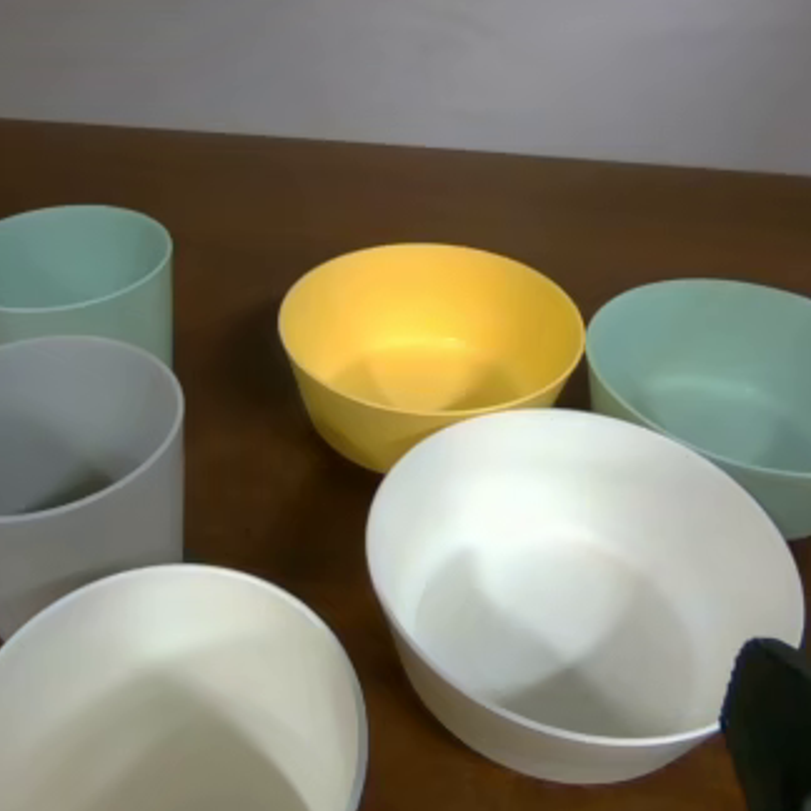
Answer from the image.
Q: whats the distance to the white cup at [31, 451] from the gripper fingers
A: The white cup at [31, 451] is located 19.3 cm from the end effector's fingertips.
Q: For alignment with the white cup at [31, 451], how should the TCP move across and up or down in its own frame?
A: To line the gripper up with the white cup at [31, 451] in its own frame, it should move 10.1 cm to the left and 5.7 cm down.
